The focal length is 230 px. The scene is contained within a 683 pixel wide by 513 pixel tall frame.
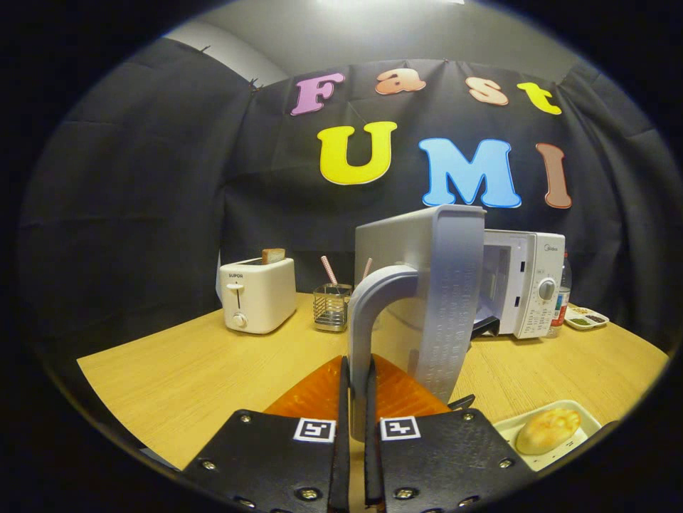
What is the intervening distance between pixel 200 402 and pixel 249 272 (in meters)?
0.302

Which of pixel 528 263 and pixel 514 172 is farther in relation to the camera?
pixel 514 172

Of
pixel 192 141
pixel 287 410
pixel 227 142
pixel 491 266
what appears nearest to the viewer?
pixel 287 410

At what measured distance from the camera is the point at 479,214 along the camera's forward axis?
9.7 cm

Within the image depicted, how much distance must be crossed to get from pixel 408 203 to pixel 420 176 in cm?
12.1

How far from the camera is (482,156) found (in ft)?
2.067

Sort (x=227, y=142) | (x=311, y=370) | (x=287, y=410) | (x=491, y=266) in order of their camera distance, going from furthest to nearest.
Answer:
(x=227, y=142) → (x=491, y=266) → (x=311, y=370) → (x=287, y=410)

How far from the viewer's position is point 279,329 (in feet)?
1.651

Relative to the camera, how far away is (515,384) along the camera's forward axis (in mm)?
216

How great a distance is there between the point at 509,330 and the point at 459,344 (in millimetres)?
399

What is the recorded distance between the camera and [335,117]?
2.716ft

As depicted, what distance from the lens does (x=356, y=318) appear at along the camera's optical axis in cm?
11.3

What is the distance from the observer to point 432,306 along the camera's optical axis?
0.103 metres

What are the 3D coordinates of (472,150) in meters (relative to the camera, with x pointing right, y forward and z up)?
(0.446, 0.644, 0.434)

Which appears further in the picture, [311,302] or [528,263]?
[311,302]

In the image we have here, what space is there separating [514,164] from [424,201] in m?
0.387

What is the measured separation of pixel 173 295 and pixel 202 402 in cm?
69.3

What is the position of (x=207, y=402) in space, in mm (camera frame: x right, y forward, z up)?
(-188, 214, -222)

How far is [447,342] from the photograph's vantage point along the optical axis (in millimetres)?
105

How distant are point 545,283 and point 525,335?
0.425 ft

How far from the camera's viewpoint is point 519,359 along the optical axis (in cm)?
27.9

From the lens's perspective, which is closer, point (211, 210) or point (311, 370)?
point (311, 370)

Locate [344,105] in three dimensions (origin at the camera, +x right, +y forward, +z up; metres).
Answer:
(-0.001, 0.818, 0.757)
